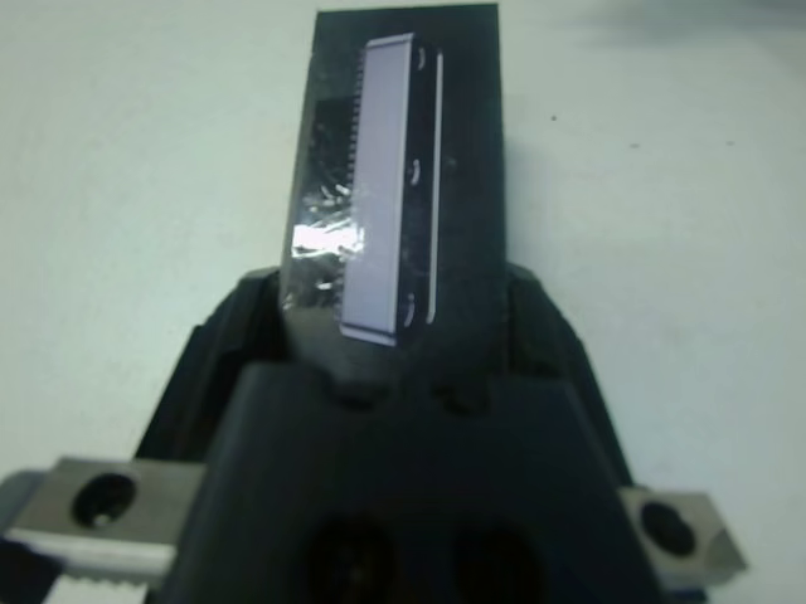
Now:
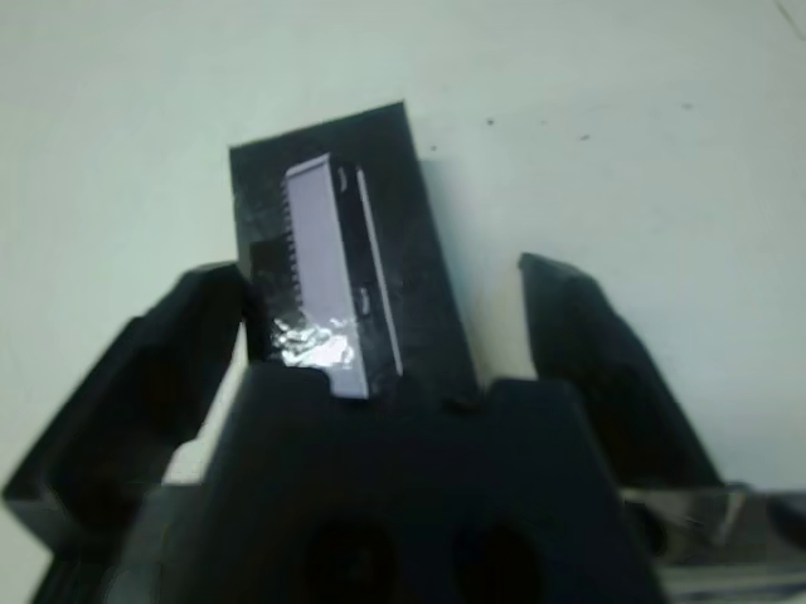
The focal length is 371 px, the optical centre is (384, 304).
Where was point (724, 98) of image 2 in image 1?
[786, 153]
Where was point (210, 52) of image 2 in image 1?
hidden
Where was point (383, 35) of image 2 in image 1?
hidden
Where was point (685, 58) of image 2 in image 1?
[754, 116]
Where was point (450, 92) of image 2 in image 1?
[539, 89]
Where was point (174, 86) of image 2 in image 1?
[299, 33]
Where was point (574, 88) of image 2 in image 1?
[652, 112]
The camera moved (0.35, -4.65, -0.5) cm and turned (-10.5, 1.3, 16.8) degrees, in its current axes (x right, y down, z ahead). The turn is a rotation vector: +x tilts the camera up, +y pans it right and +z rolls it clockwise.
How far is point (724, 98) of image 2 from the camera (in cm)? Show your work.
In image 1: (786, 153)
Lens distortion: too large to triangulate
Estimated depth ≈ 11.8 cm
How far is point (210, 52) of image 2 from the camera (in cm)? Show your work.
In image 1: hidden, so can't triangulate
Estimated depth ≈ 14.9 cm
